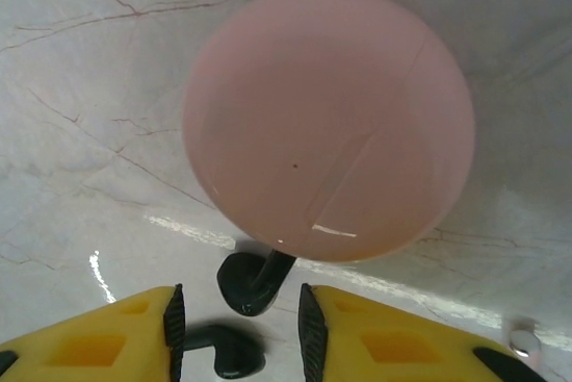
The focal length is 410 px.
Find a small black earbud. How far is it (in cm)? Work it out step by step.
Location: (240, 354)
Opposite edges: (196, 327), (255, 372)
Apparent span = sqrt((255 - 196)**2 + (372 - 327)**2) = 74 px
Real span ~ 2.4 cm
Distance = focal length * real span / apparent span = 410 * 2.4 / 74 = 13.3 cm
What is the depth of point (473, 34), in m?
0.065
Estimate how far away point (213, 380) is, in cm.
15.2
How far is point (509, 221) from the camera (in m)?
0.078
